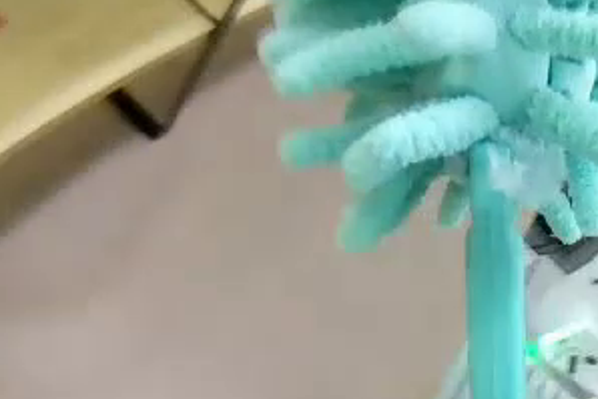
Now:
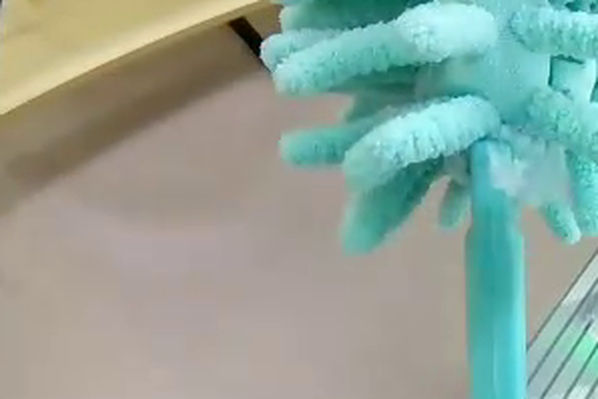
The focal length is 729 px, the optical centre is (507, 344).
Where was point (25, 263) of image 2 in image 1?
out of view
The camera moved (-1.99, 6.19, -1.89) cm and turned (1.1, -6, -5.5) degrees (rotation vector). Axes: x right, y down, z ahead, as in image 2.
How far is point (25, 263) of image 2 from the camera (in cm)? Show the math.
Same point in image 1: out of view, so can't triangulate
Estimated depth ≈ 48.1 cm
